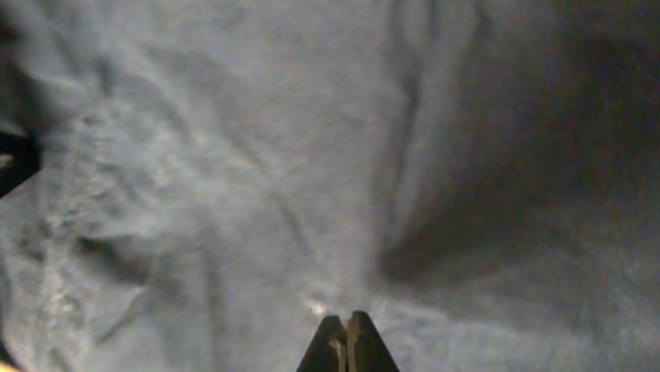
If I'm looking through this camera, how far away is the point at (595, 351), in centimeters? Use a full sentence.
Looking through the camera, the point at (595, 351) is about 11.9 cm away.
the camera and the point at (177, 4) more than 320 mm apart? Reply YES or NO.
NO
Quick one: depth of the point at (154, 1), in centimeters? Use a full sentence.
The depth of the point at (154, 1) is 15.3 cm.
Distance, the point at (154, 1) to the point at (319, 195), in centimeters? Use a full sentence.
Measured in 3D, the distance from the point at (154, 1) to the point at (319, 195) is 9.0 cm.
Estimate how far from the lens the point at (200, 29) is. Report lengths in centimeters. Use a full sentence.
The point at (200, 29) has a depth from the camera of 15.0 cm.
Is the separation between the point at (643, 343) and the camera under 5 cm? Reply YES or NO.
NO
